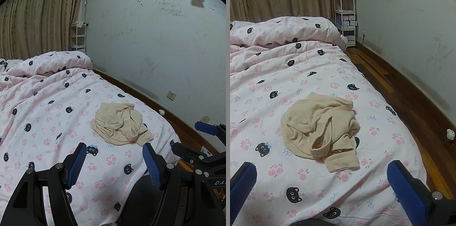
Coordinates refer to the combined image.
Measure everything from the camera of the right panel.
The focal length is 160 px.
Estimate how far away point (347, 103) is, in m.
0.32
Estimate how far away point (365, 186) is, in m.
0.25
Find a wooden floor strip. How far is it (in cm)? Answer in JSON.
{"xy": [416, 102], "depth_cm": 106.3}
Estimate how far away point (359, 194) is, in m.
0.25
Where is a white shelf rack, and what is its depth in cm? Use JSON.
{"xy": [345, 9], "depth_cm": 165.1}
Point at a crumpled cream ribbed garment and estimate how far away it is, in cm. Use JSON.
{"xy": [322, 129], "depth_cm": 28.3}
